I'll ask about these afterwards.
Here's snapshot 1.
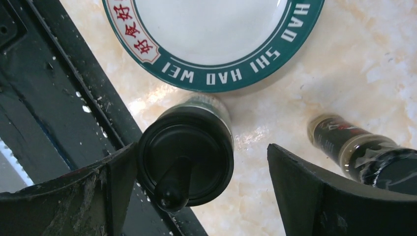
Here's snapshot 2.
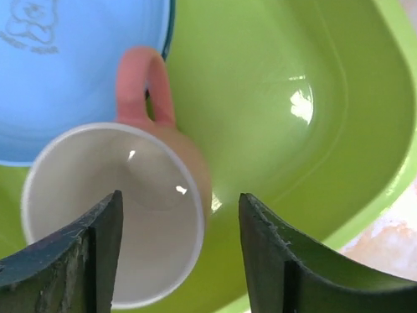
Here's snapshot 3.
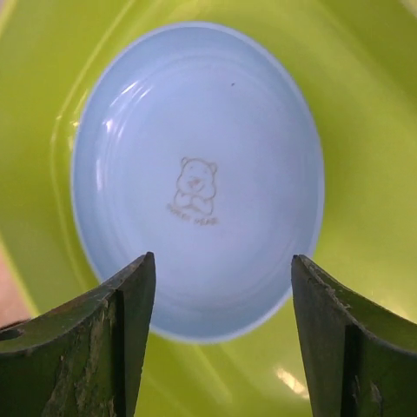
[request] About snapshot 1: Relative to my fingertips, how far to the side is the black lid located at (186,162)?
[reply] 0.9 cm left.
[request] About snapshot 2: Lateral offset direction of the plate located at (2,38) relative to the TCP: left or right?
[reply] Left.
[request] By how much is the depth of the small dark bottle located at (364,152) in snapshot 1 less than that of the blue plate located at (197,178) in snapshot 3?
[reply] 12.0 cm.
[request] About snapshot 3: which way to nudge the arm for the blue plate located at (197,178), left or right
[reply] Left.
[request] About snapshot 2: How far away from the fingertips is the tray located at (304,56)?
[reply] 13.5 cm.
